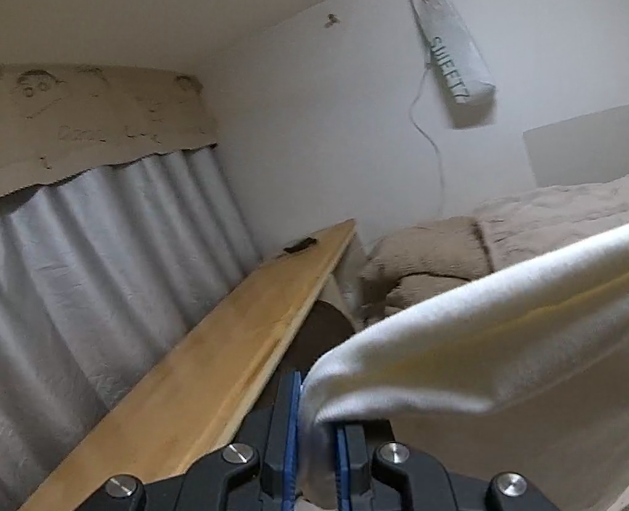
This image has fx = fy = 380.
1. Can you tell if the point at x=189, y=293 is more than 0.6 meters away from the camera?
Yes.
2. distance camera the point at x=7, y=225
Tell me briefly.
It's about 0.482 meters away.
3. I'd like the distance from the camera to the grey bag located at x=451, y=46. Tell me briefly.
The depth is 0.831 meters.
4. Find which of the point at x=187, y=269 and the long wooden board located at x=168, y=397 lies farther from the camera. Tell me briefly.
The point at x=187, y=269 sits farther back.
